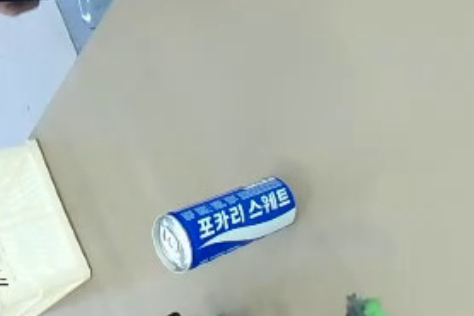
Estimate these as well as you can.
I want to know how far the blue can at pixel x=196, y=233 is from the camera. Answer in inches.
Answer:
19.8in.
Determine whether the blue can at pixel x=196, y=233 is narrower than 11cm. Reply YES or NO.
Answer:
YES.
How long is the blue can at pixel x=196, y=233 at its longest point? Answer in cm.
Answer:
13.9cm.
